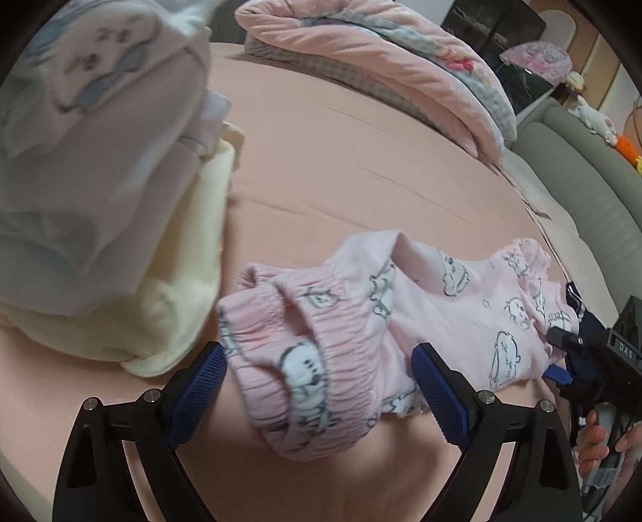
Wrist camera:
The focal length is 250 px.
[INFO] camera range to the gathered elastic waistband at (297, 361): 93 millimetres
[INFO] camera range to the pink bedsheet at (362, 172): 291 millimetres
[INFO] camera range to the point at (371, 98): 580 millimetres
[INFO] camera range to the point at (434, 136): 553 millimetres
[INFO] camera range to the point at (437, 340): 140 millimetres
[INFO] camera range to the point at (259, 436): 113 millimetres
